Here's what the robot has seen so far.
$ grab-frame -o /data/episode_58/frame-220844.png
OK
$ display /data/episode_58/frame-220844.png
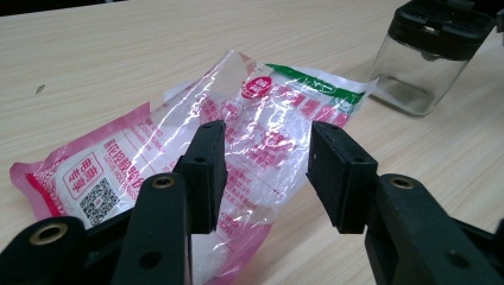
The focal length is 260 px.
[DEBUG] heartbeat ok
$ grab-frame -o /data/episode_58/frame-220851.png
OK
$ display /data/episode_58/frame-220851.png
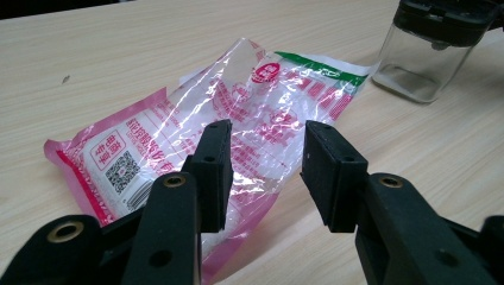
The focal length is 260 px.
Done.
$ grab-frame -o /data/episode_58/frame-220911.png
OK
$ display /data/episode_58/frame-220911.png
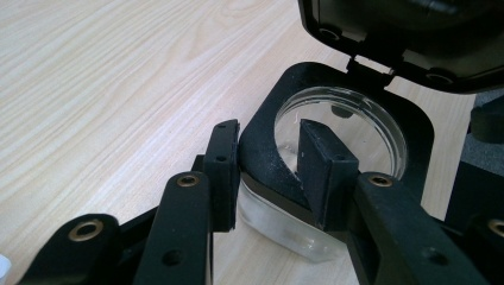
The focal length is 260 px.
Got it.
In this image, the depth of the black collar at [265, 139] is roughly four inches.
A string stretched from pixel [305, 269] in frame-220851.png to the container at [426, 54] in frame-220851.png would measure nine inches.
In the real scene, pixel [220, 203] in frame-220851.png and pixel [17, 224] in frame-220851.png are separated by seven inches, point to point.
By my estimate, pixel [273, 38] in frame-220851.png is fourteen inches from the camera.
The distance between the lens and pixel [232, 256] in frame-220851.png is six inches.
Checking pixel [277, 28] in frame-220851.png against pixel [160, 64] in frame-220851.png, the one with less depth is pixel [160, 64] in frame-220851.png.
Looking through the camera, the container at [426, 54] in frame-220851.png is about ten inches away.
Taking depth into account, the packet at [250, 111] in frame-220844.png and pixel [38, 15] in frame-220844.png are fifteen inches apart.
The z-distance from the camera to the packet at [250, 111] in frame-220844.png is eight inches.
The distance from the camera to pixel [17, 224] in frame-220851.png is seven inches.
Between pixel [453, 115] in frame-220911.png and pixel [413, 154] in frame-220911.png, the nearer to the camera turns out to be pixel [413, 154] in frame-220911.png.
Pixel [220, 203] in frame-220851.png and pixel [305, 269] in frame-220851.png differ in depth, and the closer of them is pixel [220, 203] in frame-220851.png.
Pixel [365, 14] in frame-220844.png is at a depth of eighteen inches.
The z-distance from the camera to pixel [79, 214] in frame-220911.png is six inches.
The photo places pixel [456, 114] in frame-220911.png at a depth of nine inches.
